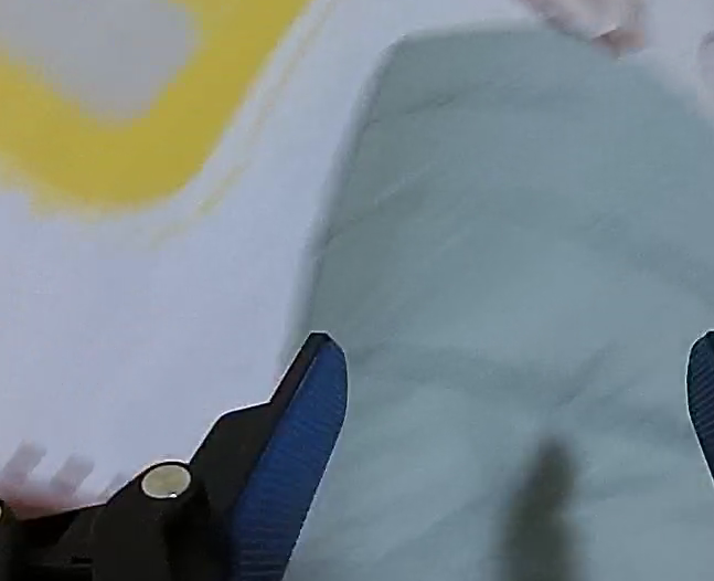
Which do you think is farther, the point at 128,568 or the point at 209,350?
the point at 209,350

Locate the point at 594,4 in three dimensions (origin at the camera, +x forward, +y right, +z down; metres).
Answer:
(0.428, 0.163, -0.200)

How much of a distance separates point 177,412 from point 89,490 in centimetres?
3.4

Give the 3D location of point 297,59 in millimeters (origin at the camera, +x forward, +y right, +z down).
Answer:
(250, -25, -87)

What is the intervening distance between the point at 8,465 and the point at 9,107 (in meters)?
0.097

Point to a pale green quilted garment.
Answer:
(554, 348)

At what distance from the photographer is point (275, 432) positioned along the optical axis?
0.304 ft

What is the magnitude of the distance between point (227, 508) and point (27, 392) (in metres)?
0.100

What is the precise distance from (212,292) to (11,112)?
80 millimetres

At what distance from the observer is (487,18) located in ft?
1.104

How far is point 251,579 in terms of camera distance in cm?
7.8

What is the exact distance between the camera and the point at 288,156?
0.760 feet

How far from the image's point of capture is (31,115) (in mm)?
179

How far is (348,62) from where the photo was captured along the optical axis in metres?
0.266

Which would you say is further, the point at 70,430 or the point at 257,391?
the point at 257,391

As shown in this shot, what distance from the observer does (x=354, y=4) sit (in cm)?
28.0

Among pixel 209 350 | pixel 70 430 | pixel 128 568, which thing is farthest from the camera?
pixel 209 350

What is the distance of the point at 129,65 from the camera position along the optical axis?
205 mm
